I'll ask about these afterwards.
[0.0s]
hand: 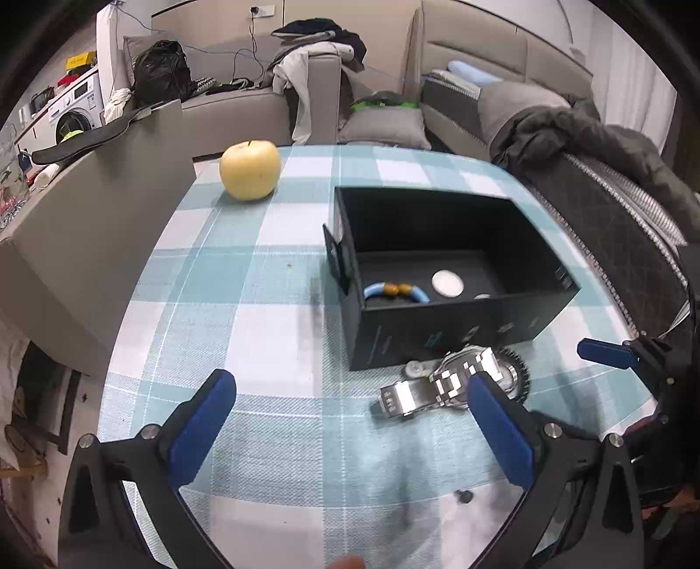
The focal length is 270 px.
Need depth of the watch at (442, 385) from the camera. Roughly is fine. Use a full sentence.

From where the picture was taken, the watch at (442, 385) is about 16 cm away.

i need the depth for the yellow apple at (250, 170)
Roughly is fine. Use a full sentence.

The yellow apple at (250, 170) has a depth from the camera of 25 cm.

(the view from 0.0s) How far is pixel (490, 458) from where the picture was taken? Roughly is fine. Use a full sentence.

Pixel (490, 458) lies at roughly 14 cm from the camera.

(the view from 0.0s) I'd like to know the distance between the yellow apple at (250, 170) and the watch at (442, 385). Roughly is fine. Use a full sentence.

The Euclidean distance from the yellow apple at (250, 170) to the watch at (442, 385) measures 27 cm.

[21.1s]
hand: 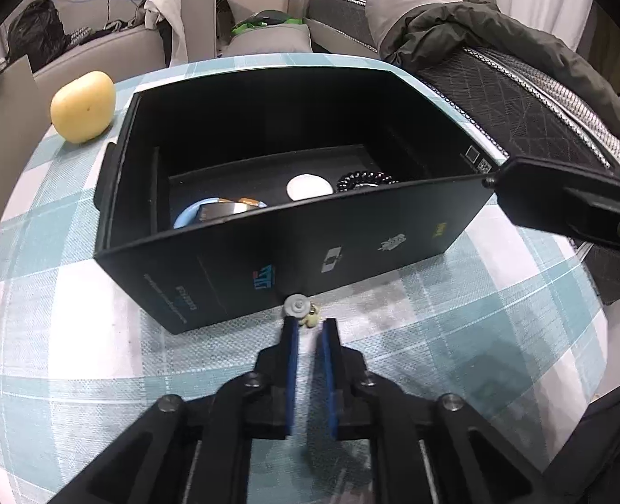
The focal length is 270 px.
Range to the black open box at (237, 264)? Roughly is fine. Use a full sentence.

The black open box at (237, 264) sits 9 cm from the camera.

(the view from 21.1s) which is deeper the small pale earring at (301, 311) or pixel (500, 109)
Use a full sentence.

Of the two, the small pale earring at (301, 311) and pixel (500, 109), the farther is pixel (500, 109).

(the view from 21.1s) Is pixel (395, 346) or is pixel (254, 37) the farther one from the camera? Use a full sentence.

Ranking pixel (395, 346) and pixel (254, 37) by depth, the farther comes out as pixel (254, 37).

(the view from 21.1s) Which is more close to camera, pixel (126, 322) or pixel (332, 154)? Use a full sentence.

Of pixel (126, 322) and pixel (332, 154), the camera is closer to pixel (126, 322).

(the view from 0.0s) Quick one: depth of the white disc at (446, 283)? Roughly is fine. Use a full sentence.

The white disc at (446, 283) sits 23 cm from the camera.

